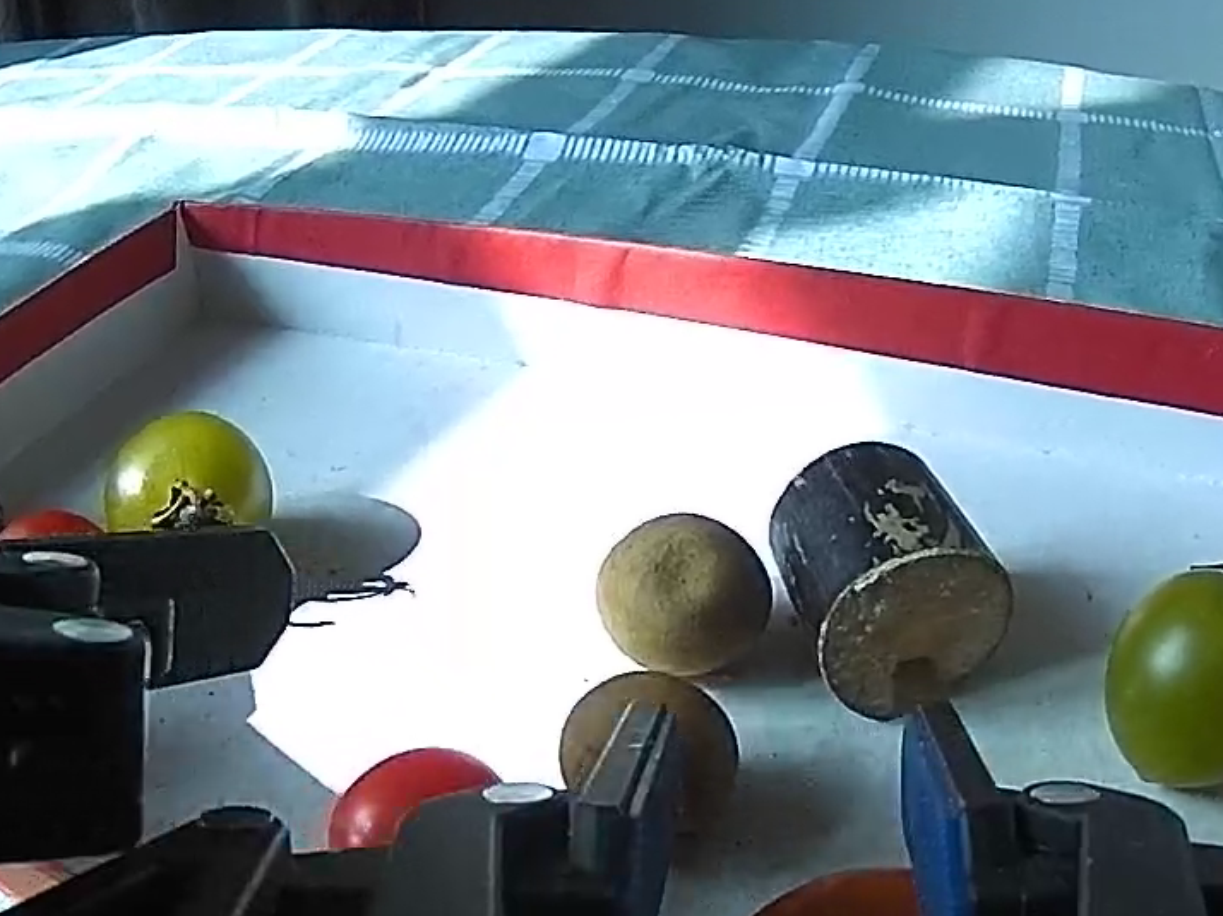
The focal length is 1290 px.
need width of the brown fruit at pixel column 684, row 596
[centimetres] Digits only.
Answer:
2.8
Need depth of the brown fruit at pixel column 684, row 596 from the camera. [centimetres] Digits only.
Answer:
20.6
